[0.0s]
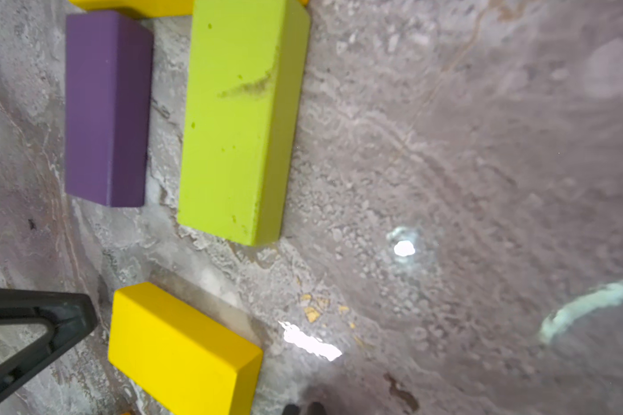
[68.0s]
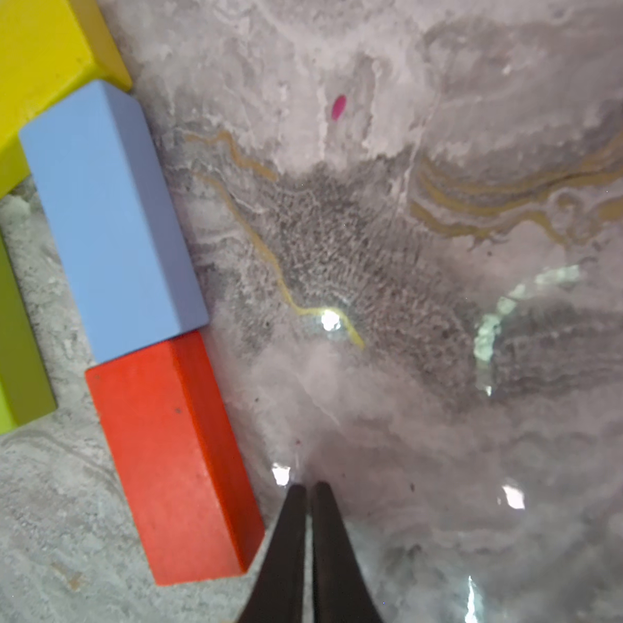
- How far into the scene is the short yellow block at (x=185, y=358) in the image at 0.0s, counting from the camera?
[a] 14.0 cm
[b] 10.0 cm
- [b] 10.0 cm
